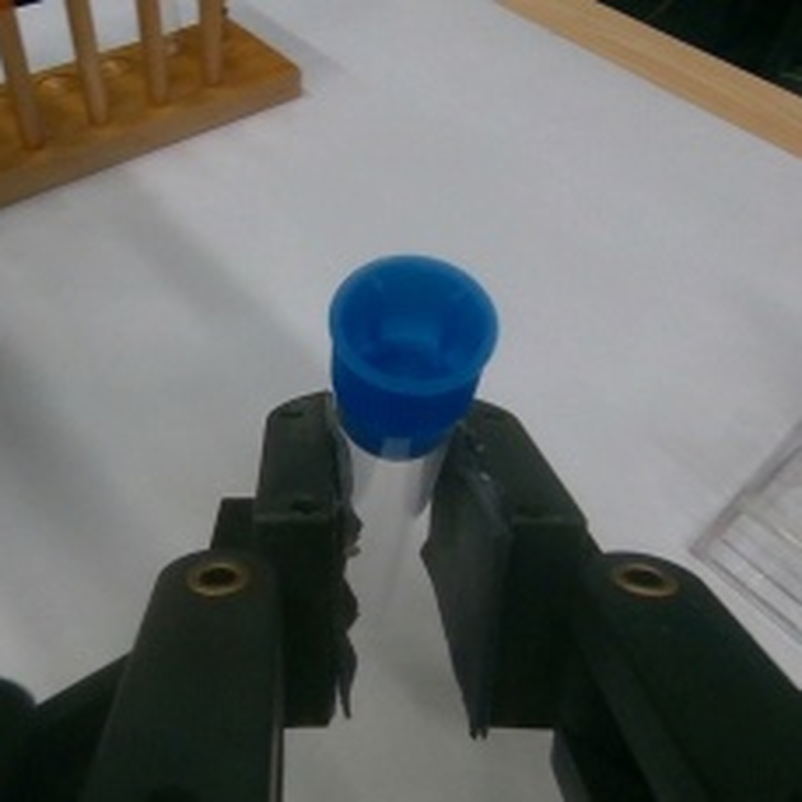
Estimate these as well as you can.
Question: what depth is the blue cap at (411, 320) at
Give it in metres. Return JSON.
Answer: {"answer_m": 0.070}

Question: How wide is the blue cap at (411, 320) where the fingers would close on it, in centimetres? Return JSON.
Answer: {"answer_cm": 1.3}

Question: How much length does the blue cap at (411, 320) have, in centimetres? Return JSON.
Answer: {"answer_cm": 2.0}

